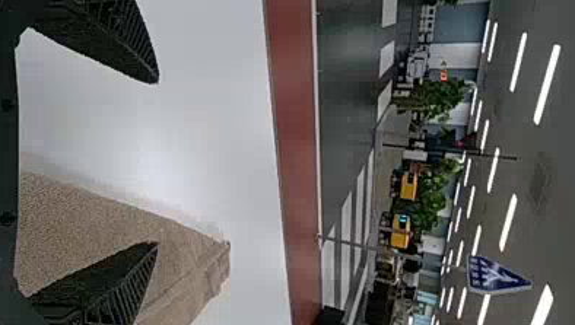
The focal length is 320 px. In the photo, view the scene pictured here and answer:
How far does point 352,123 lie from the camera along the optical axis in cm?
471.6

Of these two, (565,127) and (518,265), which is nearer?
(565,127)

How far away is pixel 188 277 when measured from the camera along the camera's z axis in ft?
1.049

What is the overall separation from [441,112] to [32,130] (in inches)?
368.71

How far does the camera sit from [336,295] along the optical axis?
5030mm

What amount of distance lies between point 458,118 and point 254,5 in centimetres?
1396.6

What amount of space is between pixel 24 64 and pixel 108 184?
0.110 meters

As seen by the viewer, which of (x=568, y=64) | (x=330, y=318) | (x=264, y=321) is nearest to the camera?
(x=264, y=321)

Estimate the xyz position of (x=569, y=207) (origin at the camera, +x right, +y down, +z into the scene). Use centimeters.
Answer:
(339.3, 54.5, 381.0)

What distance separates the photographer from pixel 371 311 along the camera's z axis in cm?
826.2

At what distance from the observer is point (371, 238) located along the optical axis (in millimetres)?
7594

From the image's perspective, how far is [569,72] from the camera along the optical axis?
4344mm

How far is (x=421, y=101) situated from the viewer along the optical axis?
8266 millimetres

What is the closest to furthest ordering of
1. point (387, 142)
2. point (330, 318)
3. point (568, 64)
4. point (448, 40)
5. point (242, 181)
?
point (242, 181) < point (330, 318) < point (568, 64) < point (387, 142) < point (448, 40)

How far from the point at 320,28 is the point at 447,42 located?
12.496 meters

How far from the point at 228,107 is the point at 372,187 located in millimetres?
6860

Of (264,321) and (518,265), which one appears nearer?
(264,321)

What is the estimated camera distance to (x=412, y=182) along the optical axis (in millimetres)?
9325

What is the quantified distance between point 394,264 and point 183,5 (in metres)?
8.587

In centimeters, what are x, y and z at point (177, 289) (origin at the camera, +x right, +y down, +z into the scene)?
(-10.9, 12.5, 30.9)

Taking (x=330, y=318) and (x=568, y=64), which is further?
(x=568, y=64)

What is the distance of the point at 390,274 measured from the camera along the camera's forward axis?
8037 mm

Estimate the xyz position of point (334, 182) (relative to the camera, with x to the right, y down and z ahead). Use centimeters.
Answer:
(62.5, 27.1, 419.7)
